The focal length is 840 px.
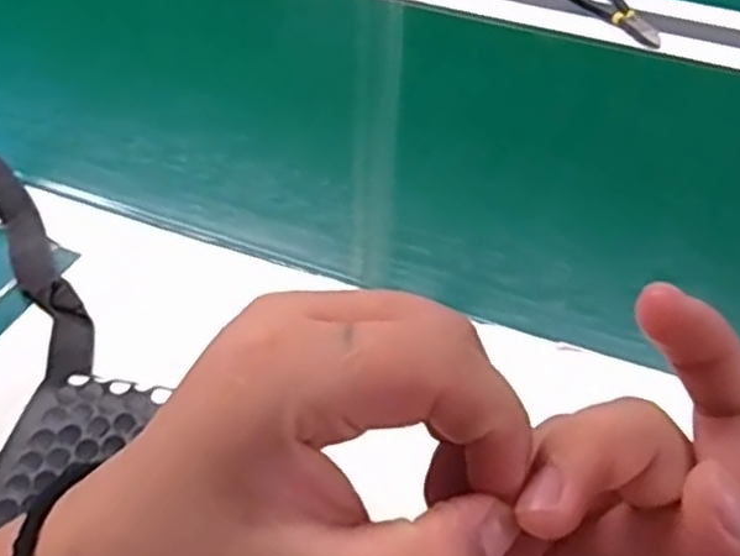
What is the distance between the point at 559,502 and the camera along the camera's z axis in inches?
6.54

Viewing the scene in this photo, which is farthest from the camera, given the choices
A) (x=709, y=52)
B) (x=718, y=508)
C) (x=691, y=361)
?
(x=709, y=52)

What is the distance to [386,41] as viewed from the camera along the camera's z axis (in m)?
0.884

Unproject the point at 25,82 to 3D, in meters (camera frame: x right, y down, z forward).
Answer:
(-0.526, -0.303, 1.304)

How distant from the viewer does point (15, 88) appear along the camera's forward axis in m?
1.308

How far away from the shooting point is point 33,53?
1280 millimetres

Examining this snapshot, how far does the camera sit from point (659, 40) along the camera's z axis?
758 millimetres

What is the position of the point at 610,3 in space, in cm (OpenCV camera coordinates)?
(24.3, -27.6, 81.5)

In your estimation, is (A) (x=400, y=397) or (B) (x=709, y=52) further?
(B) (x=709, y=52)

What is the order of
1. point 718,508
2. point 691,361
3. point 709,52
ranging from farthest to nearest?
1. point 709,52
2. point 691,361
3. point 718,508

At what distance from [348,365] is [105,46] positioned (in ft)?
3.895

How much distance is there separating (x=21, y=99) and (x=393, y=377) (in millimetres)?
1305

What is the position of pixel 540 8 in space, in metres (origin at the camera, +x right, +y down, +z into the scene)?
(0.174, -0.273, 0.824)

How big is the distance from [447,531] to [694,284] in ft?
1.379

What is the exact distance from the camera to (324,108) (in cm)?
95.3

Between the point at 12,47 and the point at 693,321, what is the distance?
51.60 inches

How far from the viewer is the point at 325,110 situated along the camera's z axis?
0.954 meters

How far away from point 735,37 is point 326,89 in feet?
1.432

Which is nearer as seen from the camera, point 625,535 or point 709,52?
point 625,535

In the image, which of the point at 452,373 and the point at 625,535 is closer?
the point at 452,373

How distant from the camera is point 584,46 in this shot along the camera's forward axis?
754mm

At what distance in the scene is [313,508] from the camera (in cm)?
17.1

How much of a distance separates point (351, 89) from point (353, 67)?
0.081 ft
